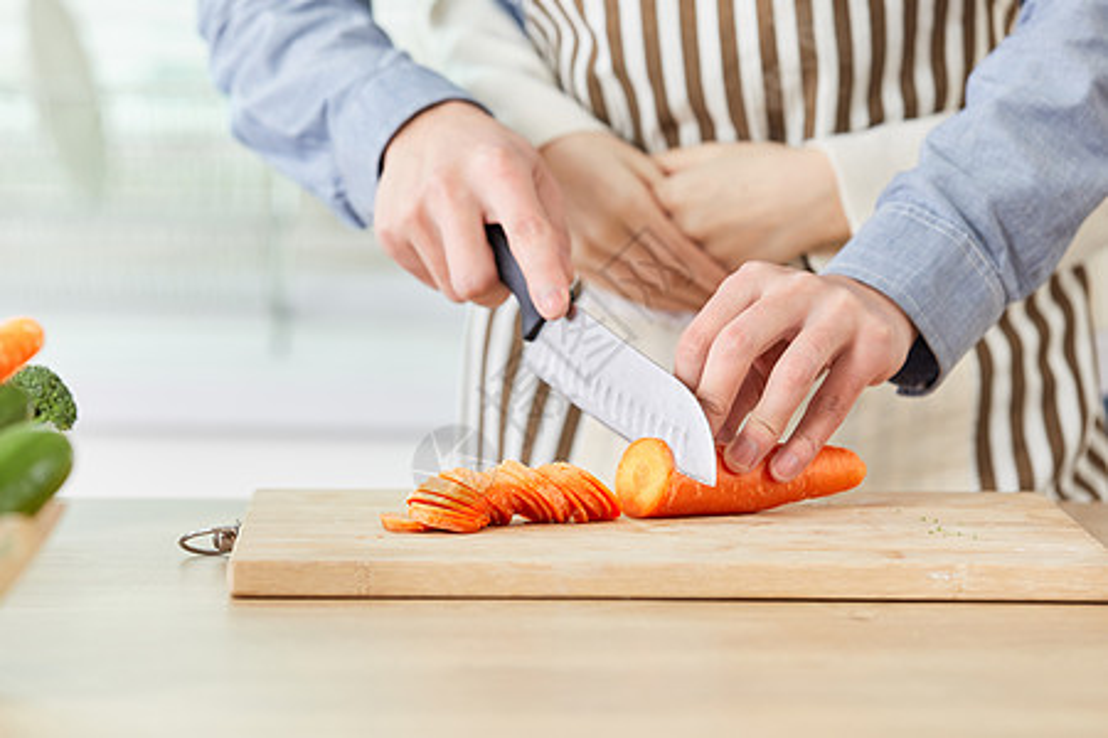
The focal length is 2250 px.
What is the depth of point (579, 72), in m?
1.632
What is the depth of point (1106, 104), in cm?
144.9
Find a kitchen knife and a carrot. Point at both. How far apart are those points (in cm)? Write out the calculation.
Kitchen knife: at (609, 377), depth ≈ 137.9 cm
Carrot: at (732, 490), depth ≈ 134.3 cm
Offset in the image plane ≈ 9.9 cm
Depth offset = 137.9 - 134.3 = 3.6 cm
Distance = √(offset in the image plane² + depth offset²) = √(9.9² + 3.6²) = 10.5 cm
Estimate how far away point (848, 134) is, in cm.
158.1
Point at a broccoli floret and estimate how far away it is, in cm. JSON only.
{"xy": [48, 397], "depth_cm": 123.8}
